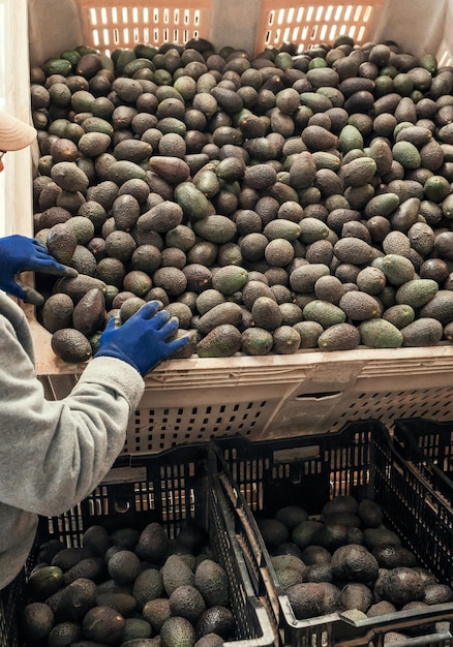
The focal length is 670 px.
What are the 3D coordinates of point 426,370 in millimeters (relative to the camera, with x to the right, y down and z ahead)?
(684, 161, 2275)

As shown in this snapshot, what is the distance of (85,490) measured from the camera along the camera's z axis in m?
1.46

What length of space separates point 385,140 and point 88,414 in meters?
2.00

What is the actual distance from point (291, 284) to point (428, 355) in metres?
0.54

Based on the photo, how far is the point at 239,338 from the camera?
7.11 feet

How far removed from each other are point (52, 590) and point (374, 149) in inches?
79.2

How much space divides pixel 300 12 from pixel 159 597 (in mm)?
2781

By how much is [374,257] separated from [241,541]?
1.16 metres

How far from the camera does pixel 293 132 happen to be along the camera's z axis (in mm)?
2939

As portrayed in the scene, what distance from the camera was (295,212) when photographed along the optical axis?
255 centimetres

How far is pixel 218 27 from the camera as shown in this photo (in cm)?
327

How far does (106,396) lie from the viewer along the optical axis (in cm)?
160

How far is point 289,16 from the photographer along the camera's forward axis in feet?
10.9

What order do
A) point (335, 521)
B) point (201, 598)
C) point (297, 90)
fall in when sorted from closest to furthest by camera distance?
point (201, 598) < point (335, 521) < point (297, 90)

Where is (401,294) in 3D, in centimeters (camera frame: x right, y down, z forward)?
(63, -11, 238)

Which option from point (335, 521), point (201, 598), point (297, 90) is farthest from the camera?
point (297, 90)

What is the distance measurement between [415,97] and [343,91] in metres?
0.35

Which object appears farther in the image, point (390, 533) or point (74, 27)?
point (74, 27)

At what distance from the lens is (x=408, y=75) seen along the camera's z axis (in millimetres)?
3117

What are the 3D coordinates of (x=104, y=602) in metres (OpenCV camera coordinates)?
(-0.35, 0.81, 1.92)

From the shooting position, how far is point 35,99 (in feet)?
9.20

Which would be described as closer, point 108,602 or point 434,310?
point 108,602

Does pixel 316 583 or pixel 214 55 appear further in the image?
pixel 214 55
